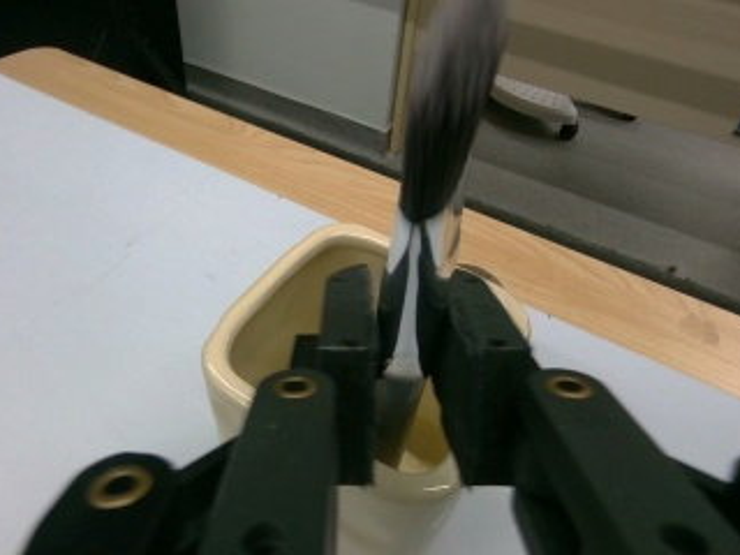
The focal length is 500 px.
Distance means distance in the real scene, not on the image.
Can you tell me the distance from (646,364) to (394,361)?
0.814 ft

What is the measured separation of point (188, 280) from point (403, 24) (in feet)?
3.957

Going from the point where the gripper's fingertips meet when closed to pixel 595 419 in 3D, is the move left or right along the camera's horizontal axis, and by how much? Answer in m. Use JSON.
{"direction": "right", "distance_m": 0.022}

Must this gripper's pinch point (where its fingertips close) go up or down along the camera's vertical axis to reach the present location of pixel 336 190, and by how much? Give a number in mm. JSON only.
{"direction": "up", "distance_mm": 76}

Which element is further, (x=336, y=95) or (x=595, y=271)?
(x=336, y=95)

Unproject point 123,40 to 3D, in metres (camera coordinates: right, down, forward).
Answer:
(-0.668, -0.644, 1.337)

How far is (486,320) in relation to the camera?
8.4 centimetres

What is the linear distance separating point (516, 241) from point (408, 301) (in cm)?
30.9

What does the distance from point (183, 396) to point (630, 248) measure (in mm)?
1390

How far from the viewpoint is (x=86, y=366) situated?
0.250 meters

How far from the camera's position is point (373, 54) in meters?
1.379

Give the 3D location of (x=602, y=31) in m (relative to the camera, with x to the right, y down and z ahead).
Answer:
(0.505, -0.536, 1.098)

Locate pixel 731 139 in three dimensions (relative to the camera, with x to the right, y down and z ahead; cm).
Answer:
(79.0, -30.1, 110.9)

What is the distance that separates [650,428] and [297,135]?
4.898ft

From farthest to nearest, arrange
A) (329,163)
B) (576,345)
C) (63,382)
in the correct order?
(329,163)
(576,345)
(63,382)

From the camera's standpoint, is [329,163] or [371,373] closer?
[371,373]

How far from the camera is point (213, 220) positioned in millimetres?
337

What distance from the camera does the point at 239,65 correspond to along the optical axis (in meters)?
1.623

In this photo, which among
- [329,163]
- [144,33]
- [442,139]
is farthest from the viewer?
[144,33]

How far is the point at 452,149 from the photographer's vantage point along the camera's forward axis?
74 mm

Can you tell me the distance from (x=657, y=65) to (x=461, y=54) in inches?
49.75

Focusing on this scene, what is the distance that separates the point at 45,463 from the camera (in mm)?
215

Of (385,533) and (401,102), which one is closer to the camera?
(385,533)

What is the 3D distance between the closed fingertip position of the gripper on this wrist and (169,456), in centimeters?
16.3

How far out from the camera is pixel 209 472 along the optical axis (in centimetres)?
6.4

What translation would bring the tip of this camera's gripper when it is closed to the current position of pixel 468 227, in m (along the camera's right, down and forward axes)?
(0.068, -0.044, 0.269)

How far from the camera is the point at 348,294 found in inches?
3.78
